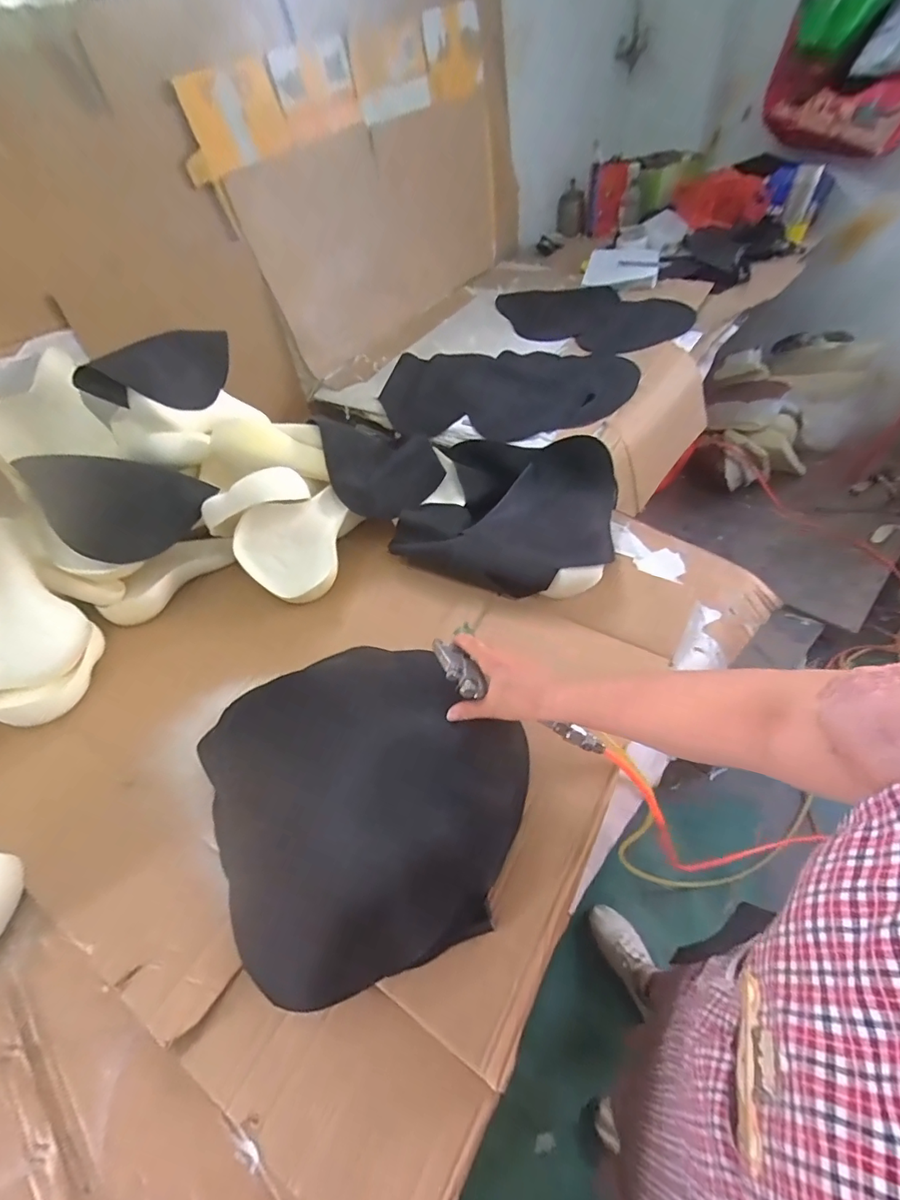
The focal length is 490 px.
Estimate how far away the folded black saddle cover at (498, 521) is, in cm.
92.2
